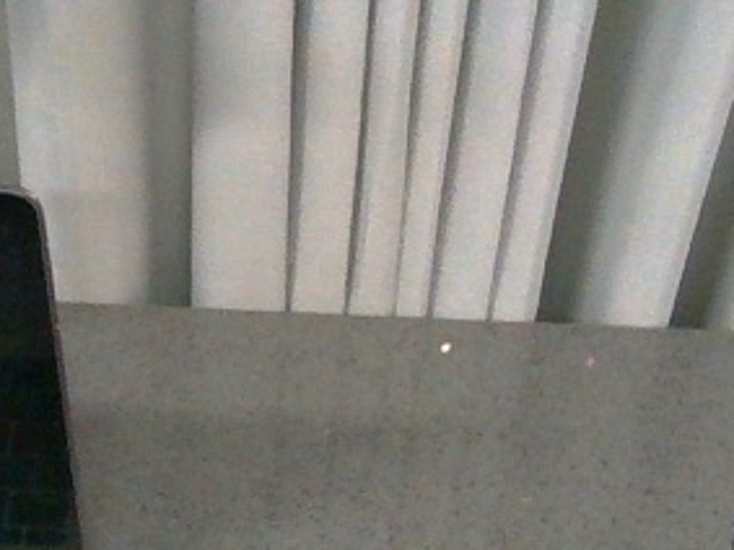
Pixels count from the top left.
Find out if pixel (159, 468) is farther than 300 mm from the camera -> Yes.
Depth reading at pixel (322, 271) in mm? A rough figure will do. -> 627 mm.
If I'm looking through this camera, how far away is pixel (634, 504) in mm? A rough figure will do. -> 520 mm.
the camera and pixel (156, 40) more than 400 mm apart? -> Yes.
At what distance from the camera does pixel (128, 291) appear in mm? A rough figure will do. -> 638 mm.
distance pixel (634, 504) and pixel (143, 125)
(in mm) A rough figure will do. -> 330 mm.
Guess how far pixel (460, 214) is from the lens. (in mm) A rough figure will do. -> 614 mm.
